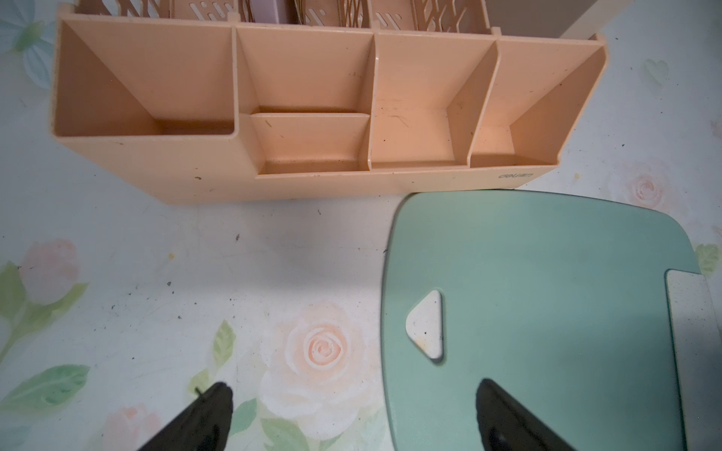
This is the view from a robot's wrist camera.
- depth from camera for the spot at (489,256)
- 24.0 cm.
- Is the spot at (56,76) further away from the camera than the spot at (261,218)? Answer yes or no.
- No.
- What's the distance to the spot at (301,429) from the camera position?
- 19.5 cm.
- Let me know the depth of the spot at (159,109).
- 18.5 cm.
